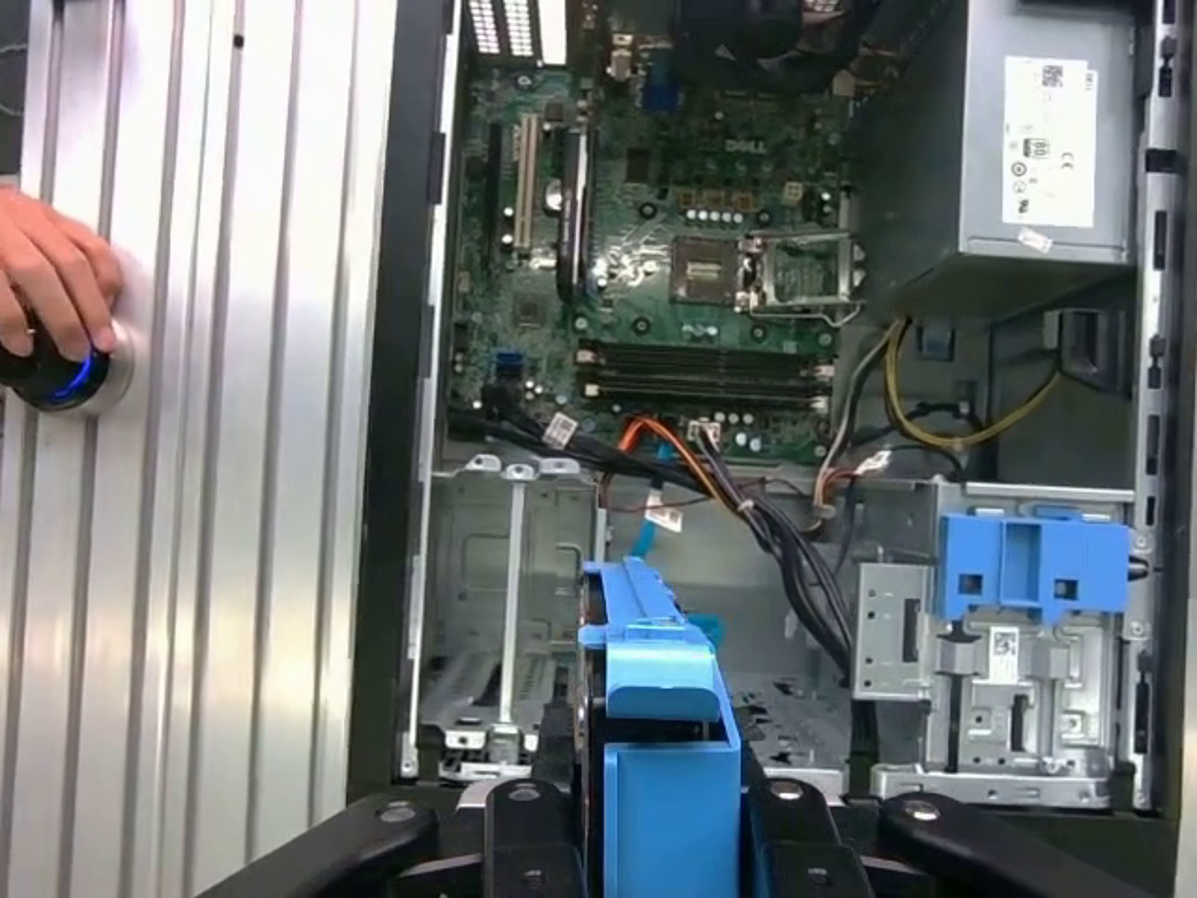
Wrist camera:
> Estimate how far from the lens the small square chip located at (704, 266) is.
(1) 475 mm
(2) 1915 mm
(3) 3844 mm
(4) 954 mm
(1) 475 mm
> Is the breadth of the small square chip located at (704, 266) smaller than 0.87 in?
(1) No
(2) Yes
(1) No
